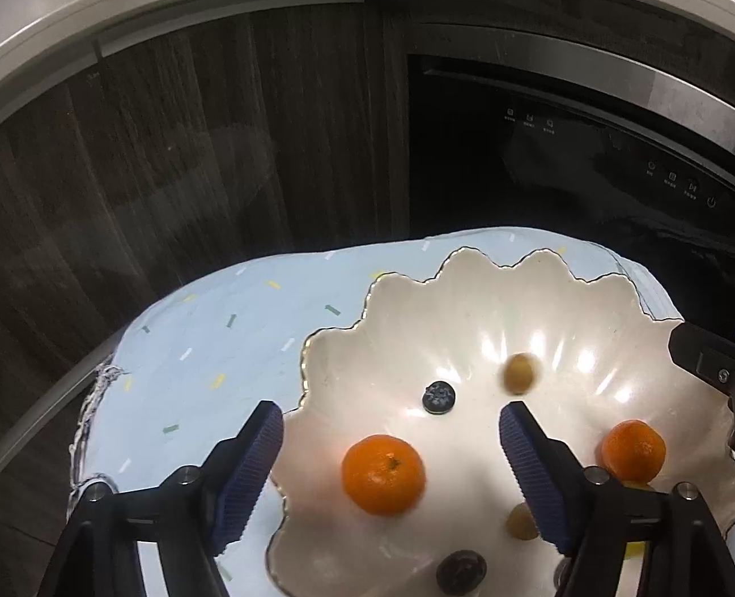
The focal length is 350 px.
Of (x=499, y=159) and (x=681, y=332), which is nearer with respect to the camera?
(x=681, y=332)

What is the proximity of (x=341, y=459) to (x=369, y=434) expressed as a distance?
0.086 feet

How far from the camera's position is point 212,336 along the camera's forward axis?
291 millimetres

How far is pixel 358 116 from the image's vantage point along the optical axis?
0.49m

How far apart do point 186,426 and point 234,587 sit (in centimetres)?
12.6

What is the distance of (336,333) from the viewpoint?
204mm

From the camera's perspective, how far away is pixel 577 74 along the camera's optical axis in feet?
0.90

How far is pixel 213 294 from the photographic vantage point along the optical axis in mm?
330

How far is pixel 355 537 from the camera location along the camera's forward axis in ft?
0.51

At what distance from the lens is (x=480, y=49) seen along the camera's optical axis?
34.3 centimetres

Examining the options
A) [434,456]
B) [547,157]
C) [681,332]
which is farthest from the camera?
[547,157]

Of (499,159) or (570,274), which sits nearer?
(570,274)

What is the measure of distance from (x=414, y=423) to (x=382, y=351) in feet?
0.17

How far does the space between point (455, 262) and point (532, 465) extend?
175 mm

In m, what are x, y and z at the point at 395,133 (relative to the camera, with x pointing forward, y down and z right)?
(0.537, -0.277, 0.044)

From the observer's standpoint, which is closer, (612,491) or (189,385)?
(612,491)

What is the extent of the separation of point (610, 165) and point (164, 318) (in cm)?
52.0

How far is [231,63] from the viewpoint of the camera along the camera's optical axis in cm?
31.4

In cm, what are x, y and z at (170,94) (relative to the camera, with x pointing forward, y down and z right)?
(28.6, -22.2, -21.8)

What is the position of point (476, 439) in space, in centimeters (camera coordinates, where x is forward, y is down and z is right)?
(20.3, 9.1, 7.0)

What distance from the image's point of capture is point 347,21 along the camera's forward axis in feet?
1.24

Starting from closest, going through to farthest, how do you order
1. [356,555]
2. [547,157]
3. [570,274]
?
[356,555]
[570,274]
[547,157]

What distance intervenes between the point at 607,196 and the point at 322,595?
18.38 inches
